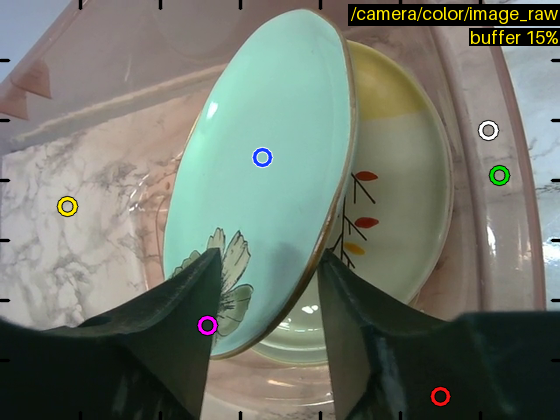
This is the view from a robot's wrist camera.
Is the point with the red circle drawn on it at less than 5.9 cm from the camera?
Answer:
Yes.
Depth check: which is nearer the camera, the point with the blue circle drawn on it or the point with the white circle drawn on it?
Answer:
Of the point with the blue circle drawn on it and the point with the white circle drawn on it, the shallower in depth is the point with the blue circle drawn on it.
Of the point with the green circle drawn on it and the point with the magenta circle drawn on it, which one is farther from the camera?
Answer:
Out of the point with the magenta circle drawn on it and the point with the green circle drawn on it, the one further from the camera is the point with the green circle drawn on it.
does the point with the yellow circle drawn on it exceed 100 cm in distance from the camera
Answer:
No.
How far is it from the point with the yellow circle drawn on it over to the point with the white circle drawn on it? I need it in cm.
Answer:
The segment joining the point with the yellow circle drawn on it and the point with the white circle drawn on it has a length of 55.4 cm.
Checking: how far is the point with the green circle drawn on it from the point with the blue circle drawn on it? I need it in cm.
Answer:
The distance separating the point with the green circle drawn on it and the point with the blue circle drawn on it is roughly 15.4 cm.
